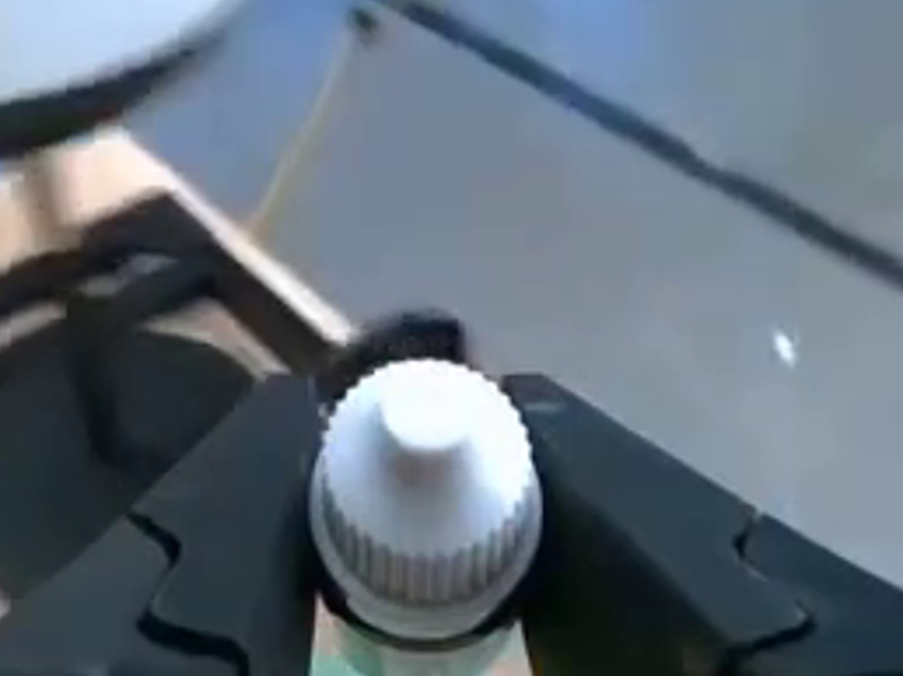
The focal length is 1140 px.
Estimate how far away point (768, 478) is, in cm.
150.8
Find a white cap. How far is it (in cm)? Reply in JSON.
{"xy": [425, 485], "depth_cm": 7.6}
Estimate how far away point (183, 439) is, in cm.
51.1
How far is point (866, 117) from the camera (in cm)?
215.1
